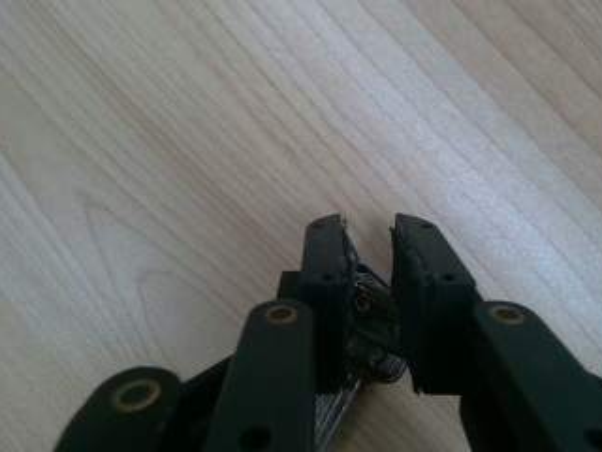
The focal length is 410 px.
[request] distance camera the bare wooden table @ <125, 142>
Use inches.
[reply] approximately 5.1 in
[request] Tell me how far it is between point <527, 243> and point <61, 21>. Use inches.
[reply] approximately 6.2 in
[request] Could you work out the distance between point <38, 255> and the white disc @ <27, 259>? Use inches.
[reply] not in the image
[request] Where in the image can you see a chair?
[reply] not in the image
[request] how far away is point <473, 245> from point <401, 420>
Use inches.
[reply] approximately 2.2 in
